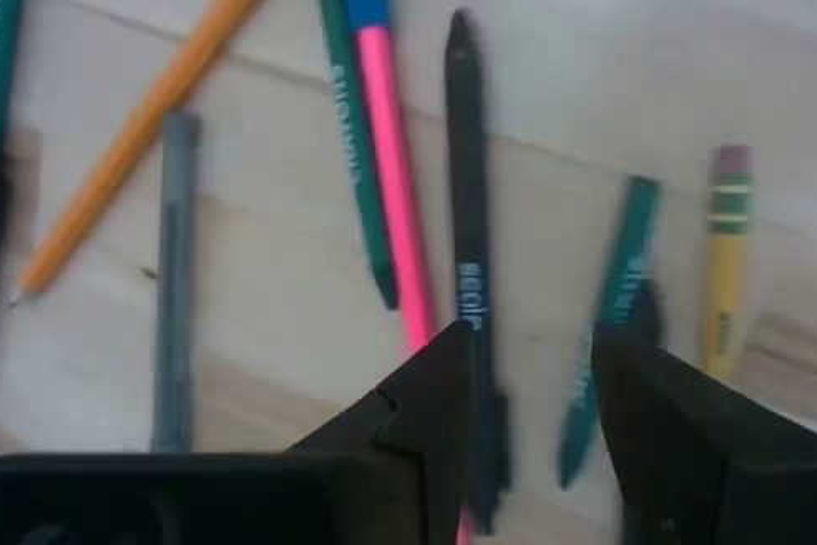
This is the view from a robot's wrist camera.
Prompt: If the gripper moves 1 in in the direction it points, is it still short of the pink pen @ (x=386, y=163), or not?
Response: yes

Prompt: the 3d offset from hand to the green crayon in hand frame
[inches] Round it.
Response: Should be 2 in left, 1 in up and 2 in forward.

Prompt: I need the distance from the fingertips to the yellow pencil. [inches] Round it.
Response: 2 in away.

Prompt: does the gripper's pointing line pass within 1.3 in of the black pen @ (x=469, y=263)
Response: yes

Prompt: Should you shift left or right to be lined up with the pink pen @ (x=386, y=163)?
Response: left

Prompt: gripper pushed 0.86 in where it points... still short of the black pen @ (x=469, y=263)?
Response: yes

